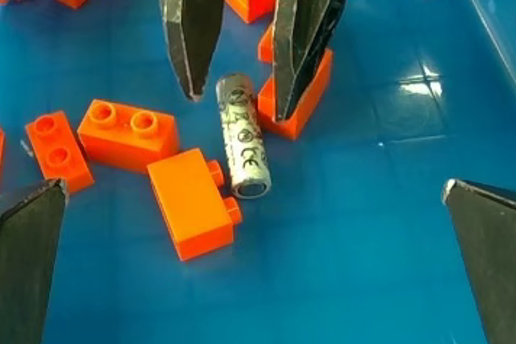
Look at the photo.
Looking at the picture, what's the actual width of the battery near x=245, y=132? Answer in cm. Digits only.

1.4

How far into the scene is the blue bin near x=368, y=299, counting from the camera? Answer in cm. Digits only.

18.0

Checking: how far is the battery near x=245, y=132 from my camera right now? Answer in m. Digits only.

0.197

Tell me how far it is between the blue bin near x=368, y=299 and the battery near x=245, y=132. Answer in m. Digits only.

0.068

